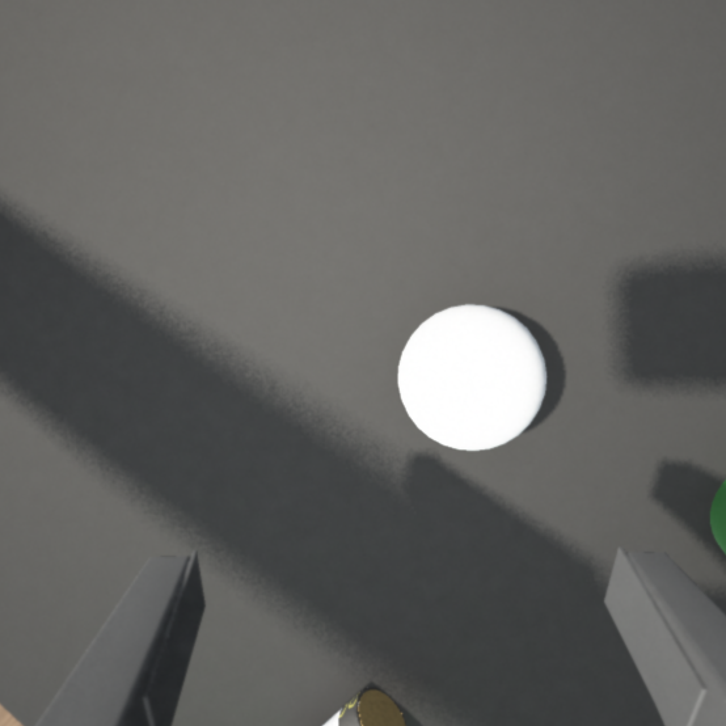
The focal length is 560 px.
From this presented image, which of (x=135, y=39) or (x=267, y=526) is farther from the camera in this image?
(x=267, y=526)

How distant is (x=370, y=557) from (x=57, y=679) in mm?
169

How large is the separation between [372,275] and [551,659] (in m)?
0.156

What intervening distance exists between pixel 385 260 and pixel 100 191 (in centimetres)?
10.5

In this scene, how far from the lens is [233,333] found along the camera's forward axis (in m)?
0.202

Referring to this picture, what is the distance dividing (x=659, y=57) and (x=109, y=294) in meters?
0.193

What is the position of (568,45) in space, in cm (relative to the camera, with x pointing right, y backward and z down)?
(5.8, -16.1, -9.1)

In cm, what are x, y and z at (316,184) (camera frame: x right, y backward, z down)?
(-1.5, -18.4, -5.8)

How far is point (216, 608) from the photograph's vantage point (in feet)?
0.767

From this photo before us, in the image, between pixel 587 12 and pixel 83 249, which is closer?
pixel 587 12

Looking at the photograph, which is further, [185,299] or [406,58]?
[185,299]

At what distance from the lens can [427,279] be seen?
0.184 meters

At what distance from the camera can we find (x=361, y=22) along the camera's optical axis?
6.69 inches

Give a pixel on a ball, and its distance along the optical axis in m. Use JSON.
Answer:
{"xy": [472, 378], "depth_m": 0.146}

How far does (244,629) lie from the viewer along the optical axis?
234 mm

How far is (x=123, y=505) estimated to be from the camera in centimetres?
23.0

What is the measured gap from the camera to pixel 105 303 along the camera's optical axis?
0.688 feet

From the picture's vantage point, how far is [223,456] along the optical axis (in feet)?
0.707
